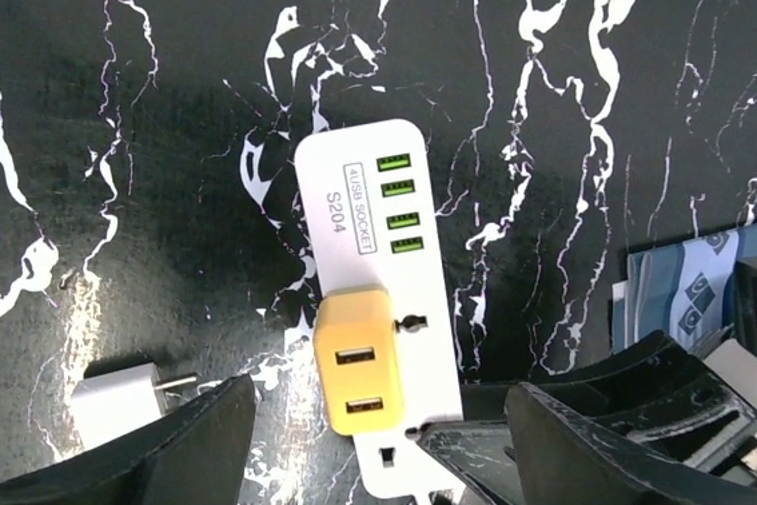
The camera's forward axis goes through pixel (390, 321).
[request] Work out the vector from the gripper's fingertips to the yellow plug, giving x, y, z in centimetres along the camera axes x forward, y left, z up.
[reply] (1.4, 0.9, 1.6)
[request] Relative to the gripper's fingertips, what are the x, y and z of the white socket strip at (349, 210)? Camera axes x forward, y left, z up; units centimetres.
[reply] (5.0, 1.4, 6.2)
